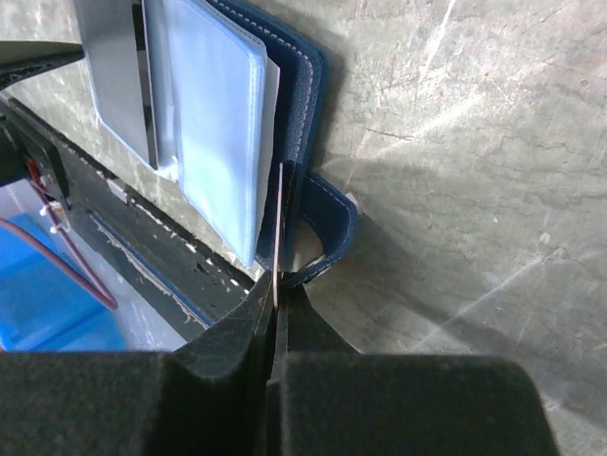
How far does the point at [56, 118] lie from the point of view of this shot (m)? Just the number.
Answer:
0.338
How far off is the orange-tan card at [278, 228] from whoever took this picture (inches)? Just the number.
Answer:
5.9
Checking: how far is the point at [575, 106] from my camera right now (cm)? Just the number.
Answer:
8.2
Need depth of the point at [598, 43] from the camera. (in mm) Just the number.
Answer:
76
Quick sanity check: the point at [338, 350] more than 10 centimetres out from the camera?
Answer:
no
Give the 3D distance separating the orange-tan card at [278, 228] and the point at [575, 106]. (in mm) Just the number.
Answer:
95
